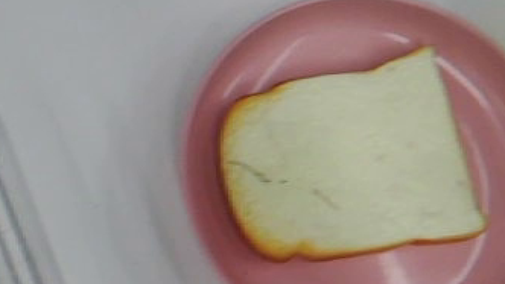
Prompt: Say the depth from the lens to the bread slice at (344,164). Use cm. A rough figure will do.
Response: ~41 centimeters

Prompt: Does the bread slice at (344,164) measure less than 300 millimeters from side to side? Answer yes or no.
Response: Yes

